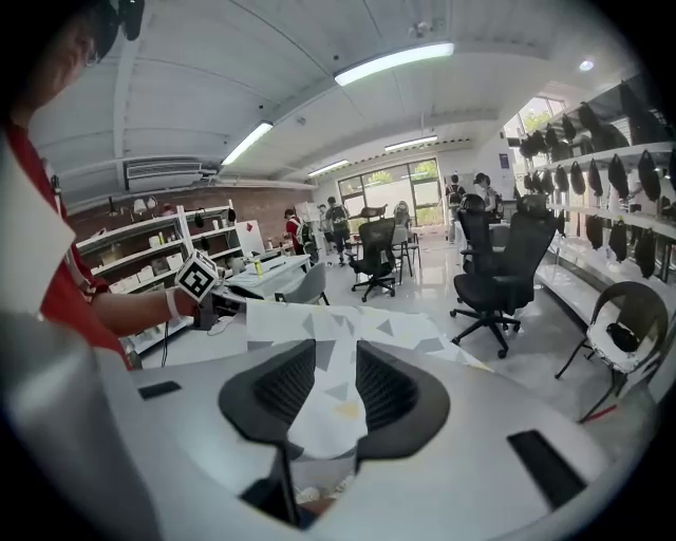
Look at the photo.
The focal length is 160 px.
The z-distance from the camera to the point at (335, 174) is 5.0 metres.
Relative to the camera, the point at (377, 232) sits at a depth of 1.8 metres.
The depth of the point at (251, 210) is 3.9 metres.
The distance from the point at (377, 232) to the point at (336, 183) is 4.1 metres.
